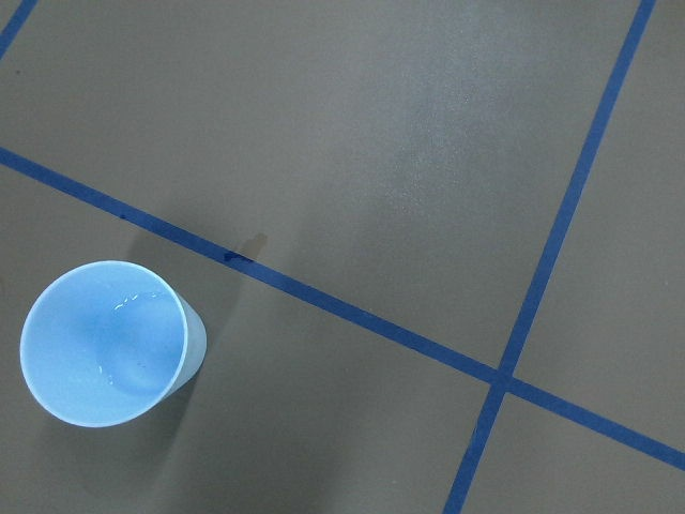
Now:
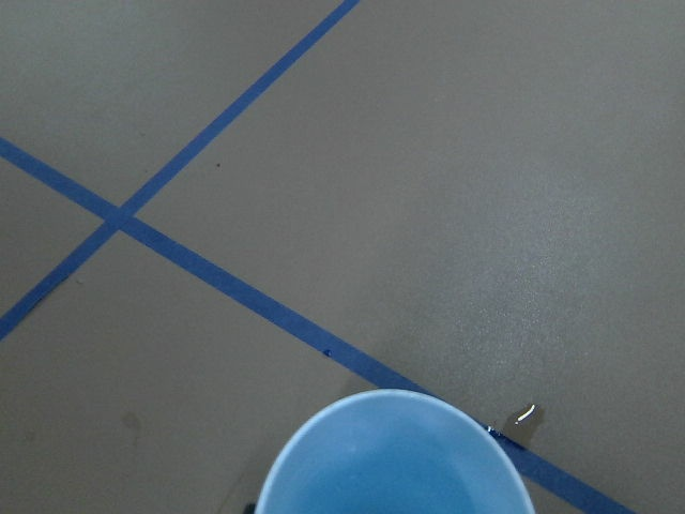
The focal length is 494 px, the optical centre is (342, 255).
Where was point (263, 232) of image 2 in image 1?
[65, 129]
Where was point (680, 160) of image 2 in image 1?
[393, 26]
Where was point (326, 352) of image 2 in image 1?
[122, 216]
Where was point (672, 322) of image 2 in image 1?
[361, 165]
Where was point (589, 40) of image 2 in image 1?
out of view
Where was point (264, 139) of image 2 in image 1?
[53, 41]
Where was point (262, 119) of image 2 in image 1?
[48, 20]
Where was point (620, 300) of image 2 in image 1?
[328, 153]
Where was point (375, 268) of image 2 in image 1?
[153, 149]
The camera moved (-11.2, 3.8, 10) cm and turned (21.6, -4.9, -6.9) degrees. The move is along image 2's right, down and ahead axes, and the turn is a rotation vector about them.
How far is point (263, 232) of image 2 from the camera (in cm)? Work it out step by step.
Match in image 1: (65, 129)
Lens distortion: small
Corrected for the turn = (65, 129) rotated by (-21.6, 4.9, 6.9) degrees = (131, 292)
Disparity in x = 131 - 263 = -132 px
Pixels from centre = 131 - 342 = -211 px
Depth = (focal length × move right - pixels from centre × move ahead) / disparity = (494 × (-11.2) - (-211) × 10) / (-132) = (-5532.8 - (-2110)) / (-132) = -3422.8 / (-132) = 25.9 cm
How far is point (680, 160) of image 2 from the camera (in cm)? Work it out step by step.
Match in image 1: (393, 26)
Lens distortion: small
Corrected for the turn = (393, 26) rotated by (-21.6, 4.9, 6.9) degrees = (444, 234)
Disparity in x = 444 - 680 = -236 px
Pixels from centre = 444 - 342 = 102 px
Depth = (focal length × move right - pixels from centre × move ahead) / disparity = (494 × (-11.2) - 102 × 10) / (-236) = (-5532.8 - 1020) / (-236) = -6552.8 / (-236) = 27.8 cm
